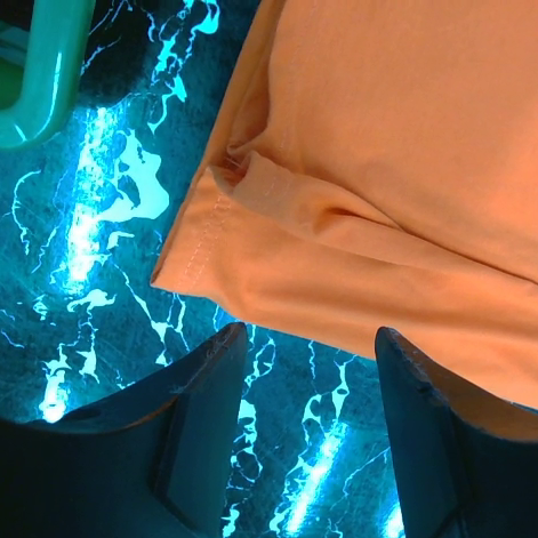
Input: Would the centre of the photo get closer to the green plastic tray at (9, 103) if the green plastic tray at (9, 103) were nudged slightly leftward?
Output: no
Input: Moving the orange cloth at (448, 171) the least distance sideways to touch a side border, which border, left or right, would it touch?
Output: right
